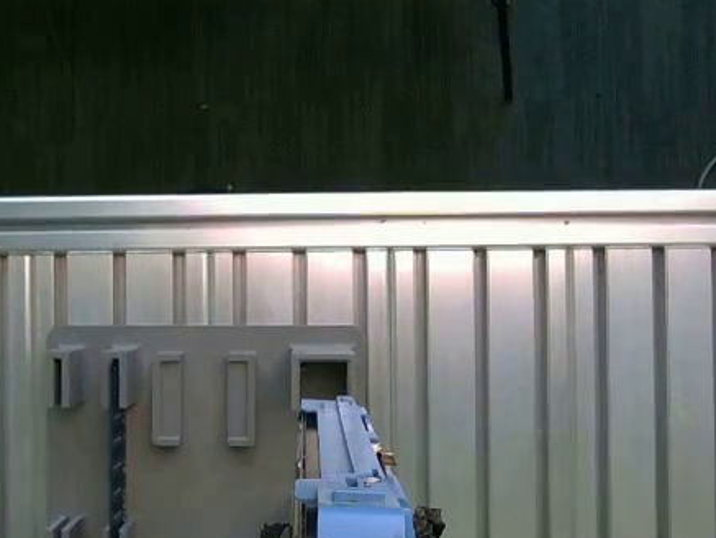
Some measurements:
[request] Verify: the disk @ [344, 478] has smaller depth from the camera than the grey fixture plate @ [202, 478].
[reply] yes
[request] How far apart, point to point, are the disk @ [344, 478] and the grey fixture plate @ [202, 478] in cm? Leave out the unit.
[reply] 27.8
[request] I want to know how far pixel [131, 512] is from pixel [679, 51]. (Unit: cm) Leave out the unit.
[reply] 132.2
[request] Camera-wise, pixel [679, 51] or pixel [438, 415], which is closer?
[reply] pixel [438, 415]
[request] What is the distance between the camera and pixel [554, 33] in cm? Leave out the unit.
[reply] 129.1
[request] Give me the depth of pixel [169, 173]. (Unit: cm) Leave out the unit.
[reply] 122.6
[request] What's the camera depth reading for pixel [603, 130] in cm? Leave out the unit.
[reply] 129.1
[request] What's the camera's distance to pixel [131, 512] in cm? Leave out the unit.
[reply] 40.4
